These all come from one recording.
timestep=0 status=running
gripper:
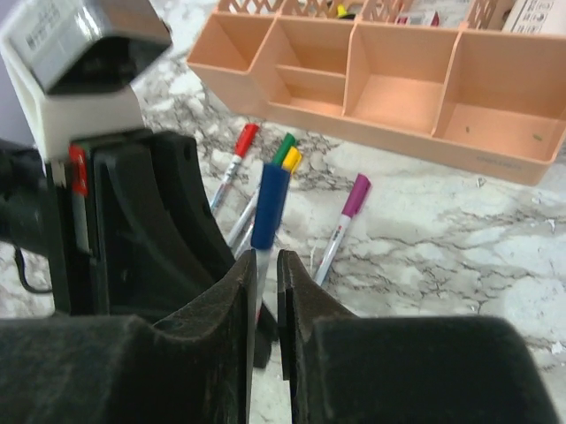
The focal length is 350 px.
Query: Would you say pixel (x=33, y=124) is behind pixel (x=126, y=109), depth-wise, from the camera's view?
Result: no
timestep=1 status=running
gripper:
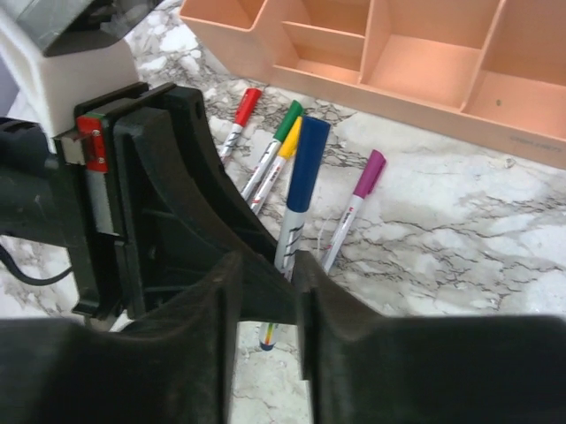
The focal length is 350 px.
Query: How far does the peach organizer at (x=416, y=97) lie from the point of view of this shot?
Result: Seen from the camera, the peach organizer at (x=416, y=97) lies at a depth of 27.2 centimeters.
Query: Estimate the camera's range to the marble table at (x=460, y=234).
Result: The picture puts the marble table at (x=460, y=234) at a depth of 26.3 centimeters.
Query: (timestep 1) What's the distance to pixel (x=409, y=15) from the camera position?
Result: Relative to the camera, pixel (x=409, y=15) sits at a depth of 25.9 centimeters.
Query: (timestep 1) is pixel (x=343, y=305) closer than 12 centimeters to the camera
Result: yes
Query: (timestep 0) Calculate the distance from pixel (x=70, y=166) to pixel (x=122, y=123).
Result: Going straight from pixel (x=70, y=166) to pixel (x=122, y=123) covers 4.1 centimeters.
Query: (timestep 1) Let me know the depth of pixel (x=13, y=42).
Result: From where the picture was taken, pixel (x=13, y=42) is about 10.0 centimeters away.
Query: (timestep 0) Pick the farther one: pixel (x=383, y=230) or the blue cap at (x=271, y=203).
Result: Depth comparison of pixel (x=383, y=230) and the blue cap at (x=271, y=203): the farther is pixel (x=383, y=230).
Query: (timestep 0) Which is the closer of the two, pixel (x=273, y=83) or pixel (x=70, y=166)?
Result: The nearer to the camera, of pixel (x=273, y=83) and pixel (x=70, y=166), is pixel (x=70, y=166).
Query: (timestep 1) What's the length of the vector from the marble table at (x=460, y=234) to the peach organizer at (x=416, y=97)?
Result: A straight line from the marble table at (x=460, y=234) to the peach organizer at (x=416, y=97) would be 11.2 centimeters long.
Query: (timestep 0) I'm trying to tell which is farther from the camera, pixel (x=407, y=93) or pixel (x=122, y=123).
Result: Of pixel (x=407, y=93) and pixel (x=122, y=123), the one sitting further away is pixel (x=407, y=93).
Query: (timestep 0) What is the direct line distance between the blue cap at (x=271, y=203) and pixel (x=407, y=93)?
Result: Taking depth into account, the blue cap at (x=271, y=203) and pixel (x=407, y=93) are 22.5 centimeters apart.
